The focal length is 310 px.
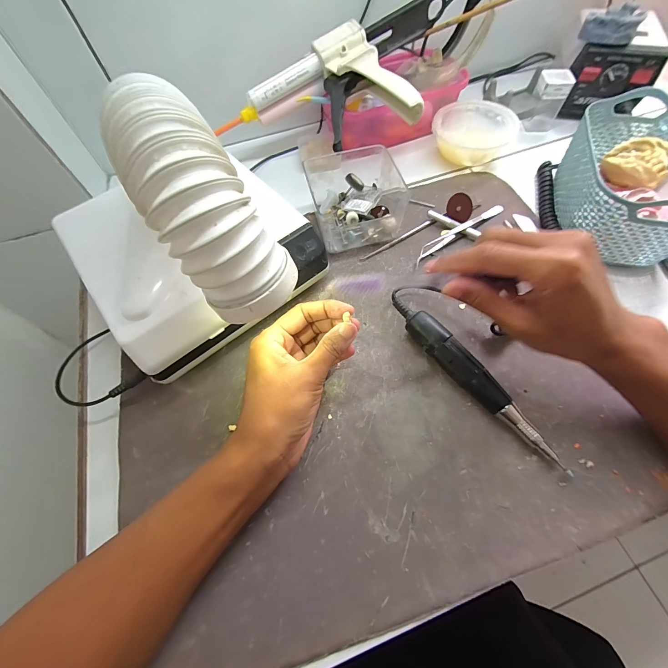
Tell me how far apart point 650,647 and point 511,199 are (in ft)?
3.840

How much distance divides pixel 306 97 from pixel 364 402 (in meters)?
0.369

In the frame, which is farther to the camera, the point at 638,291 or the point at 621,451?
the point at 638,291

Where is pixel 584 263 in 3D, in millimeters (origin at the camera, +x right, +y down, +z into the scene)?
(151, -42, 188)

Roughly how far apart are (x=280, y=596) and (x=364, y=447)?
117 millimetres

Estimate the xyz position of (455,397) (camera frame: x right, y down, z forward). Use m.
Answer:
(0.108, 0.057, 0.279)

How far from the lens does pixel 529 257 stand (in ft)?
0.635

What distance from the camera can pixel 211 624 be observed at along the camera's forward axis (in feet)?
0.703

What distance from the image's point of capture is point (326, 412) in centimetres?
27.9

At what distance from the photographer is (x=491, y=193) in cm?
39.0

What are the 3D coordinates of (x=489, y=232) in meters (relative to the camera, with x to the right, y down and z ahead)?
(0.108, -0.070, 0.216)

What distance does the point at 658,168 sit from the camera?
0.330 m

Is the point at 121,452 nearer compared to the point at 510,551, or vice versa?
the point at 510,551

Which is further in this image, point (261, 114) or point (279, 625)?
point (261, 114)

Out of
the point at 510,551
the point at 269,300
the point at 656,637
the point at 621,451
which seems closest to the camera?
the point at 269,300

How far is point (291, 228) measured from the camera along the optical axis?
0.290 metres

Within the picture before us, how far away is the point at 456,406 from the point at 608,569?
103.3cm

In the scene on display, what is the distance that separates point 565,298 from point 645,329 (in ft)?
0.255

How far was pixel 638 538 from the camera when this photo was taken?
0.811m

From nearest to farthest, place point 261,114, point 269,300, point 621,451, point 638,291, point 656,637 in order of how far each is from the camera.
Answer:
point 269,300
point 621,451
point 638,291
point 261,114
point 656,637

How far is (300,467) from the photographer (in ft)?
0.847

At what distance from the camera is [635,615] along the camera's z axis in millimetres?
807

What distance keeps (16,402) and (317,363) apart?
523mm
